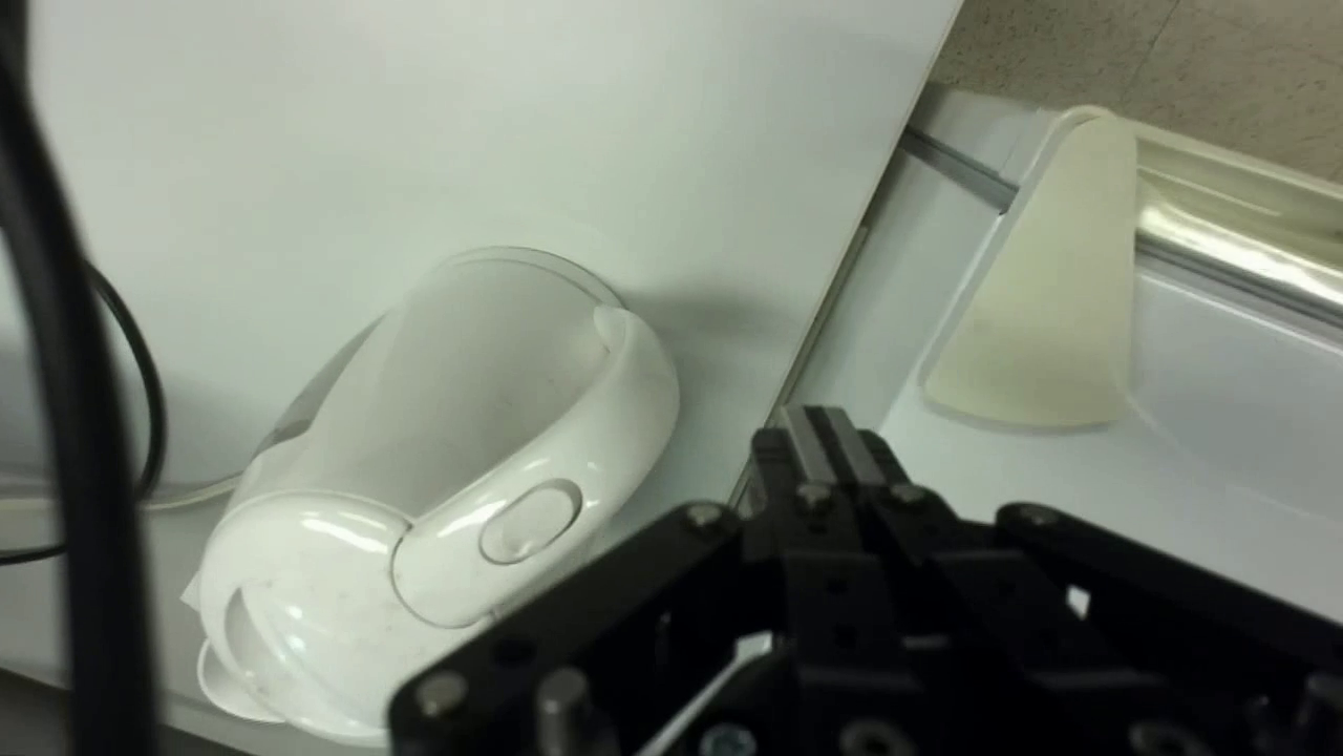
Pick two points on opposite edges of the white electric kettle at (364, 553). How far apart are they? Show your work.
Physical size ~ 23.1 cm
Edge pixels: (215, 703), (616, 301)
Apparent size = sqrt((616 - 215)**2 + (703 - 301)**2) = 568 px
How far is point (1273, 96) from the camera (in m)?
0.982
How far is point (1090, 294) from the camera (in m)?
0.261
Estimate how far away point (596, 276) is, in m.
0.435
